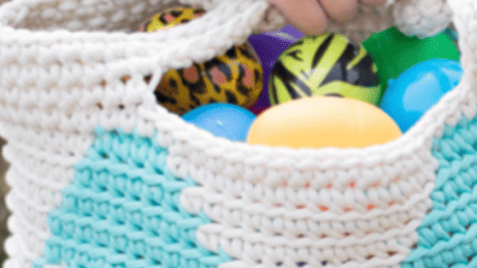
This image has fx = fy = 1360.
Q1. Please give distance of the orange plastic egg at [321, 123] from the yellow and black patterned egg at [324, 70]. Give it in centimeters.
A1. 4 centimeters

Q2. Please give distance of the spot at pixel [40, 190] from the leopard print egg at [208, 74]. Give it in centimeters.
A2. 8 centimeters

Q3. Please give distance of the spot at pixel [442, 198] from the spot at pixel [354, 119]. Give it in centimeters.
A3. 5 centimeters

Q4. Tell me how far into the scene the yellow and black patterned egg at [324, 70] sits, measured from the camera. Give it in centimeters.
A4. 56 centimeters

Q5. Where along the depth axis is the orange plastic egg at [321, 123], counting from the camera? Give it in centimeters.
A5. 52 centimeters

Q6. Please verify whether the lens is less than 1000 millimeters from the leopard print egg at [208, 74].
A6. Yep

